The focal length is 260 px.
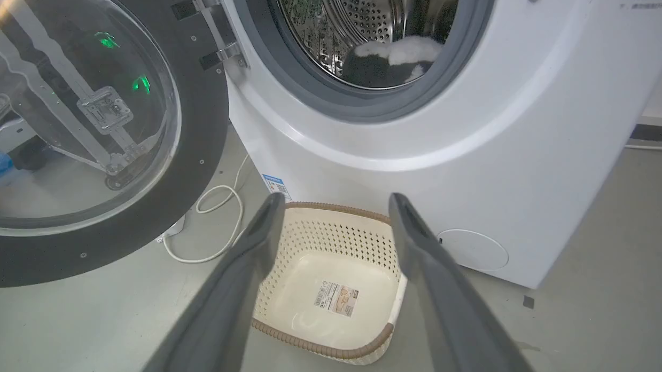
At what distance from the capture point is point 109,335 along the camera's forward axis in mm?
585

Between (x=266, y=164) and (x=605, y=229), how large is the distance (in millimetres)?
726

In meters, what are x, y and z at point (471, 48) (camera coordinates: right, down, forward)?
(0.144, -0.141, 0.264)

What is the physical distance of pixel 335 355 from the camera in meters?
0.326

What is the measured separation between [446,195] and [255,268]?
365mm

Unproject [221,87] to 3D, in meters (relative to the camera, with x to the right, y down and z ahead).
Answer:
(-0.182, -0.163, 0.431)

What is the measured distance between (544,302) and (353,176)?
39.9 centimetres

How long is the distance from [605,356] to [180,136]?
0.730 metres

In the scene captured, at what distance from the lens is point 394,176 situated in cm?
42.0

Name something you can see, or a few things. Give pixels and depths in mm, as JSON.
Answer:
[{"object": "drum", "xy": [363, 22], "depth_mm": 601}]

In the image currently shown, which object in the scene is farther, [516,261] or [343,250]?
[343,250]

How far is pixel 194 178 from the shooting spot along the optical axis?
1.449 ft

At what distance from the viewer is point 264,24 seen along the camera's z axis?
1.302ft

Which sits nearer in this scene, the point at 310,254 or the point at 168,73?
the point at 168,73

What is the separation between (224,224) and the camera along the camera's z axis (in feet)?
2.546

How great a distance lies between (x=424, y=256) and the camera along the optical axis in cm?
8.3

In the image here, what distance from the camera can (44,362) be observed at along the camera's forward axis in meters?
0.564

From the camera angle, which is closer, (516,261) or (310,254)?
(516,261)
